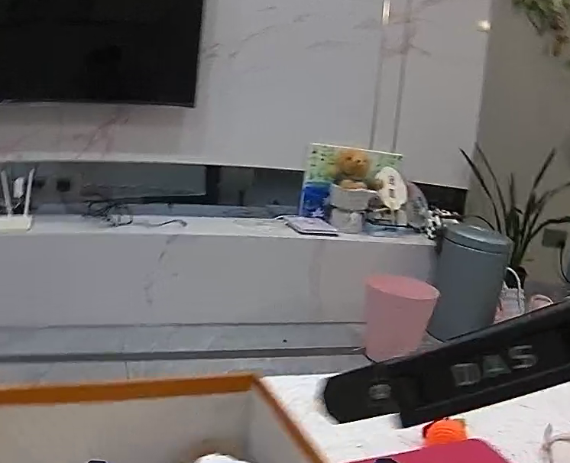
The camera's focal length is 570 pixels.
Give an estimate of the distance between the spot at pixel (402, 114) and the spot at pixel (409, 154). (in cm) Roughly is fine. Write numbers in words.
sixteen centimetres
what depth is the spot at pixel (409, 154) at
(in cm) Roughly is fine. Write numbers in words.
two hundred fourteen centimetres
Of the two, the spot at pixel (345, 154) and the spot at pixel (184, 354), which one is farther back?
the spot at pixel (345, 154)
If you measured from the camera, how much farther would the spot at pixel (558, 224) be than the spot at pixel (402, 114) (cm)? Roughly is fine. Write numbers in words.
forty-two centimetres
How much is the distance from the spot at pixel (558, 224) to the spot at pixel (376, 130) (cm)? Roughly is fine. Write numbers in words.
one hundred nine centimetres
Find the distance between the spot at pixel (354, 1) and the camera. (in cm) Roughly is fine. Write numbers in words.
one hundred ninety-three centimetres
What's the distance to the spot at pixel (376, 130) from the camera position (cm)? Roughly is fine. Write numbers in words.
two hundred seven centimetres
